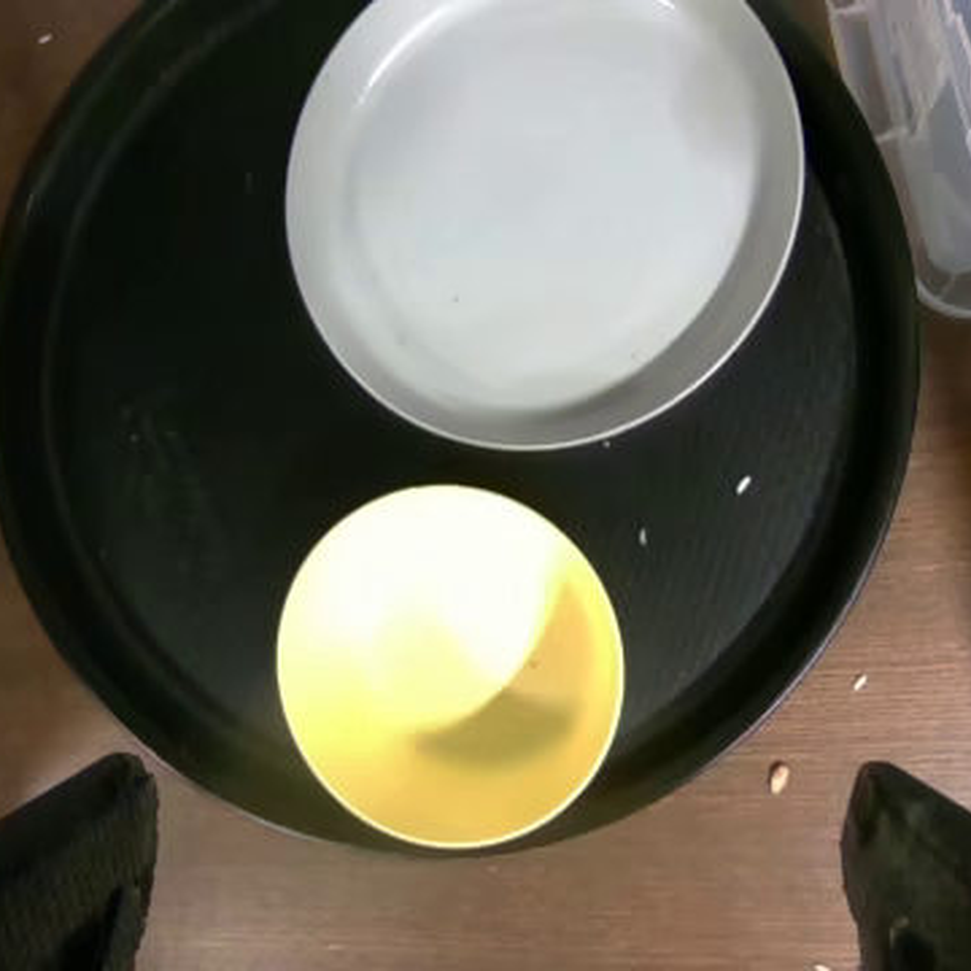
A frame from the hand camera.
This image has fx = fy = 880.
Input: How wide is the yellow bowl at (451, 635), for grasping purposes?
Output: About 120 mm.
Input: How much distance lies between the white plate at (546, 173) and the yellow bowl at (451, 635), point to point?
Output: About 175 mm.
